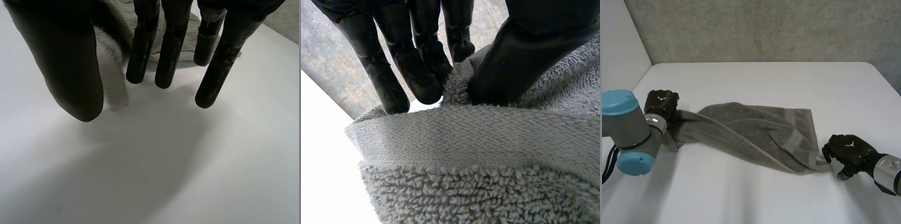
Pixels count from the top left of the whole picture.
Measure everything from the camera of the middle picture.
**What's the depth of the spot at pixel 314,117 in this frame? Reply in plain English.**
Measured from the camera, the spot at pixel 314,117 is 52 cm away.

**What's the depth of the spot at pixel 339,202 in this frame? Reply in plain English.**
Measured from the camera, the spot at pixel 339,202 is 62 cm away.

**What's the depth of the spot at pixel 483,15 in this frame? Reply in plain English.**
Measured from the camera, the spot at pixel 483,15 is 58 cm away.

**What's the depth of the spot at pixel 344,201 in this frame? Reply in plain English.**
Measured from the camera, the spot at pixel 344,201 is 62 cm away.

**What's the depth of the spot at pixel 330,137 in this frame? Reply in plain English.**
Measured from the camera, the spot at pixel 330,137 is 56 cm away.

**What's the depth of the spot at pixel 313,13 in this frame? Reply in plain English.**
Measured from the camera, the spot at pixel 313,13 is 49 cm away.

